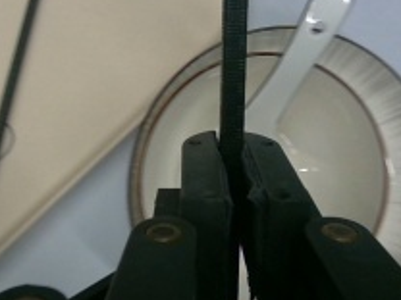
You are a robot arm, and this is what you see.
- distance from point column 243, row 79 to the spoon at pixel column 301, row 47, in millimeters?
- About 95 mm
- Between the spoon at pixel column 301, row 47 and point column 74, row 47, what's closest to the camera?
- The spoon at pixel column 301, row 47
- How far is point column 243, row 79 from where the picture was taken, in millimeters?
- About 95 mm
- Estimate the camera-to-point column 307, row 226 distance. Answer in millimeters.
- About 74 mm
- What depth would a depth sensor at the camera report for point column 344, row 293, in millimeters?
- About 57 mm
